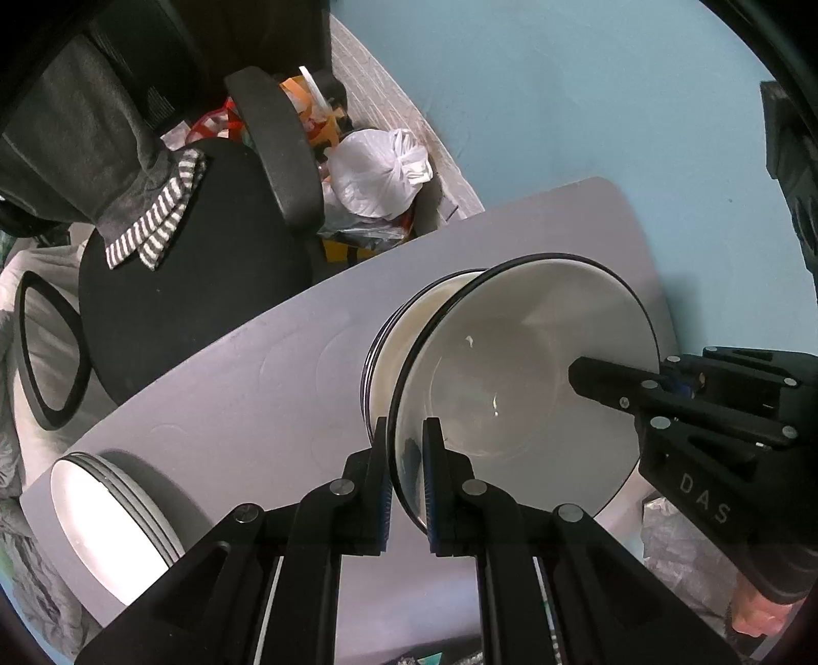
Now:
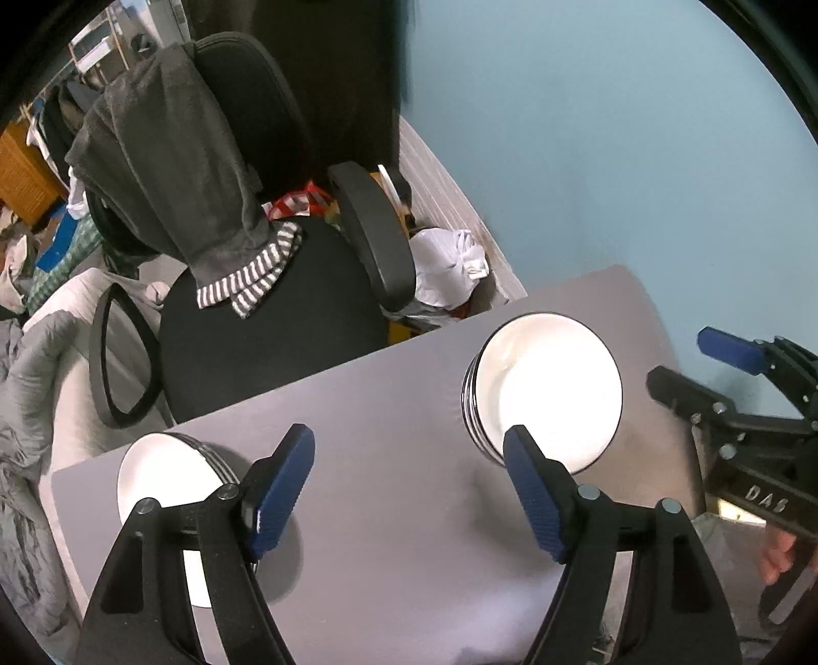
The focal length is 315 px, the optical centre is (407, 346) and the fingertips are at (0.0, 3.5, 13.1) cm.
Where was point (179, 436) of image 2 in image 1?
[79, 460]
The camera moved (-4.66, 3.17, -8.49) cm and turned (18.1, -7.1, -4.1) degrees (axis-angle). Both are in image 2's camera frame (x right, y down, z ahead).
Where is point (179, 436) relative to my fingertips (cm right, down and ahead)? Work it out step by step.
Same point in image 1: (79, 460)
Lens distortion: too large to triangulate
Depth ≈ 21.4 cm
Right of the camera ≈ -19.9 cm
Down from the camera ≈ 7.8 cm
From the fingertips = (right, down, depth) - fingertips = (-19.9, 7.8, 21.4) - (0.0, 3.5, 13.1) = (-19.9, 4.3, 8.3) cm
Between the fingers? no
